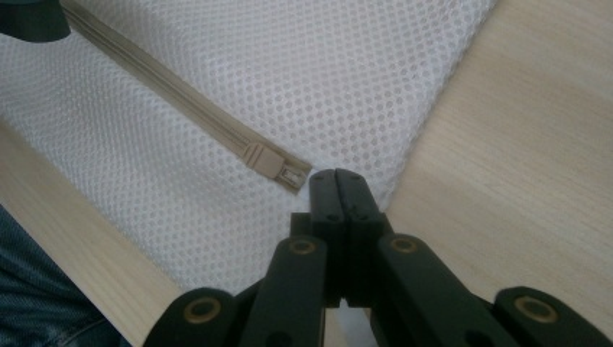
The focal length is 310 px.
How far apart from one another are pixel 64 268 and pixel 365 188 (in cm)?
16.3

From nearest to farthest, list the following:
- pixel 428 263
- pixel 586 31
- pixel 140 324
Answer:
pixel 428 263 < pixel 586 31 < pixel 140 324

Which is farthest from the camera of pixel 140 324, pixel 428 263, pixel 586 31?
pixel 140 324

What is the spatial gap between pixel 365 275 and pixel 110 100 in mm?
159

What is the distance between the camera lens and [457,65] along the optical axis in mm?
126

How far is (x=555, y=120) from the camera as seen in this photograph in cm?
11.5

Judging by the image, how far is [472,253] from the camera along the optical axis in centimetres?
11.9

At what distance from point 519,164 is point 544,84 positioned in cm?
3.2

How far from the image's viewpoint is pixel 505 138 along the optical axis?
11.9 centimetres

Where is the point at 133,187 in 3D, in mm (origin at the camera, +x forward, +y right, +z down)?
(154, -85, 6)

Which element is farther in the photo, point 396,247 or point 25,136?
point 25,136

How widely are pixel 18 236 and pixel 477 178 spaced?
0.997ft

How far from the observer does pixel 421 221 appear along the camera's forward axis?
12.4 centimetres

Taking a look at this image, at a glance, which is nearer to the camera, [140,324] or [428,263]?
[428,263]

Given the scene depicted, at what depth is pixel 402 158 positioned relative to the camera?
11.7cm

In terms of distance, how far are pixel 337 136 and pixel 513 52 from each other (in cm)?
7.7

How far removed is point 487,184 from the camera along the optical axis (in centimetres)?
11.9

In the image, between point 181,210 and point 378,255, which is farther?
point 181,210

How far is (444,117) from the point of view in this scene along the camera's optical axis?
12.6 centimetres

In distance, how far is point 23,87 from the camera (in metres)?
0.179

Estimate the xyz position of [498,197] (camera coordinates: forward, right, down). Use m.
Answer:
(0.117, 0.073, 0.009)

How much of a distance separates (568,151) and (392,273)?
9.9 centimetres

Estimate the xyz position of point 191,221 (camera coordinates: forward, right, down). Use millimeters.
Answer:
(144, -52, 22)
